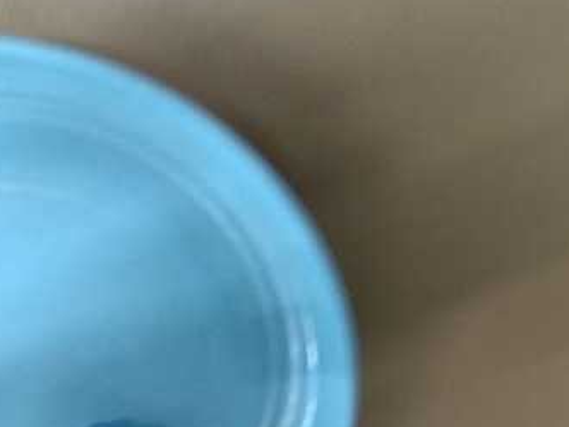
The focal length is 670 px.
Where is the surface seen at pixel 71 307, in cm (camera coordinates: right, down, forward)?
(-6.1, 2.7, 18.2)

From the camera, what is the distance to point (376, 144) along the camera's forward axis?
19.2 centimetres

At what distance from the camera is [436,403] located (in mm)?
217

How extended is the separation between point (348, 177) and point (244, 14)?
2.06 inches

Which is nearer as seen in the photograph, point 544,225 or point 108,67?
point 108,67

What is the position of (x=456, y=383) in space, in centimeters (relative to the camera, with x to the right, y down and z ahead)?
(5.4, 5.4, 21.6)

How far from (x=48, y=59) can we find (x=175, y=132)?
0.111 feet

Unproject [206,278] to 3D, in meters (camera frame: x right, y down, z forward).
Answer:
(-0.022, 0.018, 0.184)

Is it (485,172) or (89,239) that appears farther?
(485,172)

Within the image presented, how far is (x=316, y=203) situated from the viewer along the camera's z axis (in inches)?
7.63

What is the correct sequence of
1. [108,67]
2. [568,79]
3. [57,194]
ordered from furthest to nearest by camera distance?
[568,79] > [57,194] > [108,67]

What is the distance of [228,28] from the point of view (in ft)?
0.583

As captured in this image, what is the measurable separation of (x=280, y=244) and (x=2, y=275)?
78 mm

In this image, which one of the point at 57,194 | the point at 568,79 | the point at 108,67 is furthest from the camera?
the point at 568,79

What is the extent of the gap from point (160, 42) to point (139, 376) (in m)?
0.095

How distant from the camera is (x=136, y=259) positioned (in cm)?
18.1

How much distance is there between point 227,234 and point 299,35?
5.5 cm

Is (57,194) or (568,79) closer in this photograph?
(57,194)

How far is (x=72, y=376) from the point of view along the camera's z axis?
0.617 ft

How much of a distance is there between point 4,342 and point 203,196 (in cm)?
7.4

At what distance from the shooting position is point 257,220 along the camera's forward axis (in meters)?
0.172

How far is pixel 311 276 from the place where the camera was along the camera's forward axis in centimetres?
17.6

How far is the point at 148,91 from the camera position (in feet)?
0.500
